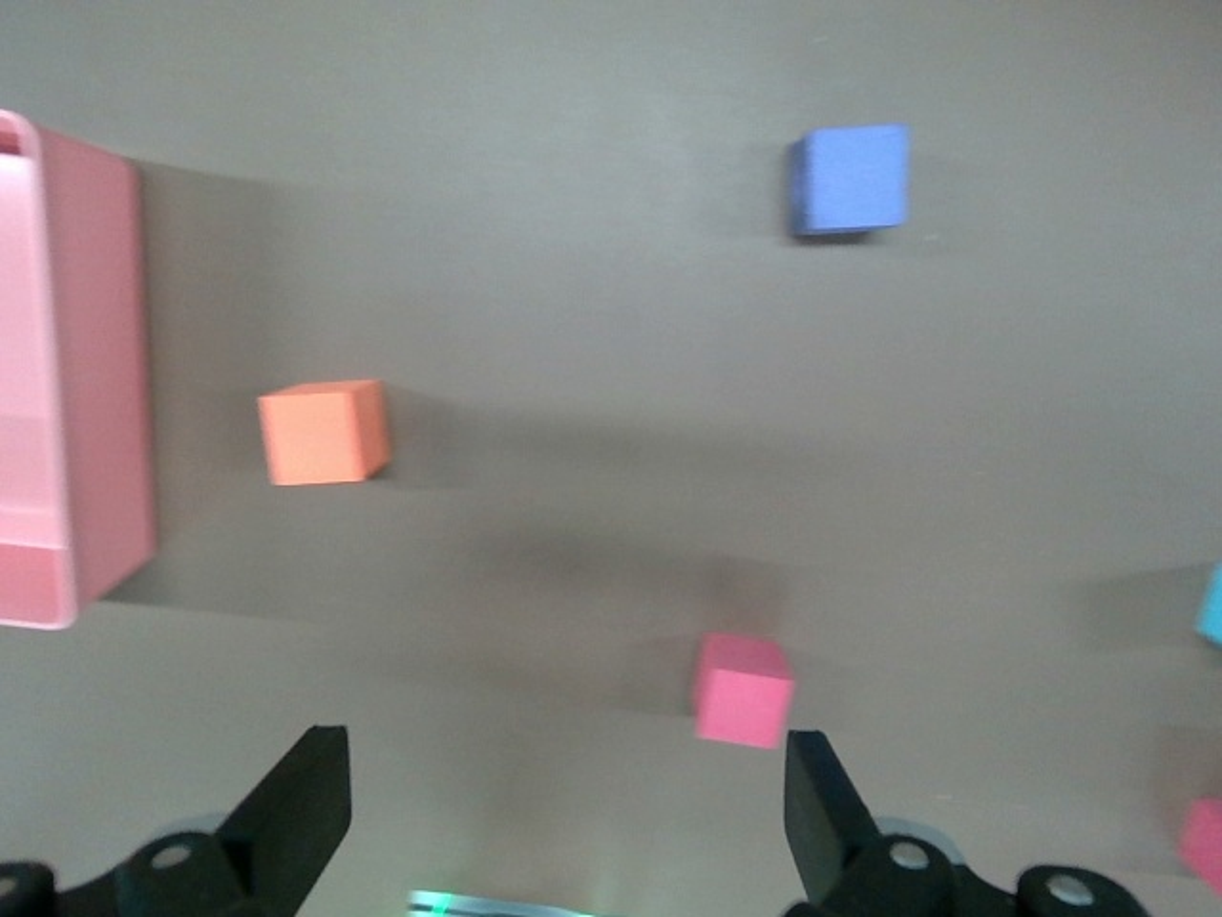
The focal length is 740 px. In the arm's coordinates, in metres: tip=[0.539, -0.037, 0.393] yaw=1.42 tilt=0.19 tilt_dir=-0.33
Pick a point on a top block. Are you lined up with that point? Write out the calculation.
Top block: pixel (850, 170)
Spot straight below the gripper: (620, 402)
Error right in the image ≈ 0.145 m
Error up in the image ≈ 0.153 m
Image right, in the arm's axes = (cos(yaw), sin(yaw)) = (cos(1.42), sin(1.42)) = (0.150, 0.989)
Image up, in the arm's axes = (-sin(yaw), cos(yaw)) = (-0.989, 0.150)
Move = error right × image right + error up × image up = 0.145 × (0.150, 0.989) + 0.153 × (-0.989, 0.150) = (-0.130, 0.166) m
Goal = tip + move = (0.539, -0.037) + (-0.130, 0.166) = (0.409, 0.129) m
Length of the move = √((-0.130)² + 0.166²) = 0.211 m
Lined up (within 0.02 m)? 0.211 ≥ 0.02, so no
